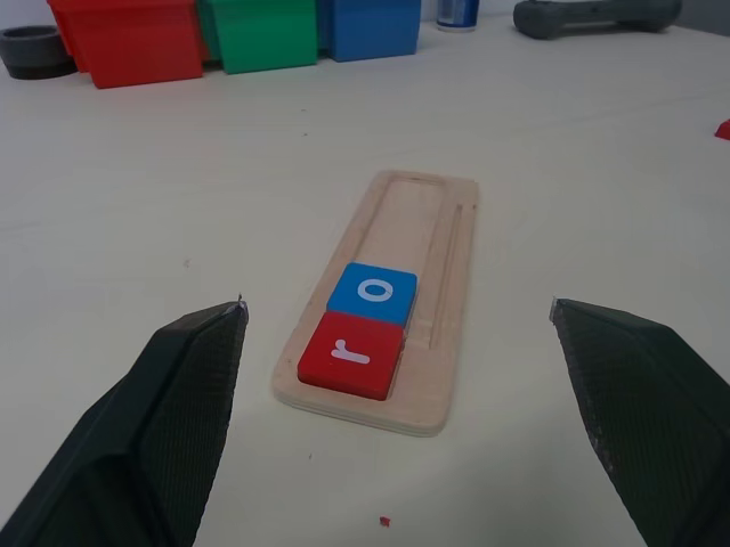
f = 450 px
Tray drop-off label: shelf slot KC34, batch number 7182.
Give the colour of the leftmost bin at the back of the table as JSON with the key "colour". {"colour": "red"}
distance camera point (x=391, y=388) 5.8 inches
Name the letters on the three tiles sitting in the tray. There are only two tiles in the tray, showing the letters r and o.
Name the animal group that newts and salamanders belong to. Amphibians
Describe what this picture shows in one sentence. A wooden tray holding a red and a blue letter tile lies on a pale table between two dark gripper fingers, with coloured bins and other items in the background.
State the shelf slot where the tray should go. The tray should go in shelf slot KC34.
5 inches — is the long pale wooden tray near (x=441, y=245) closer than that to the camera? no
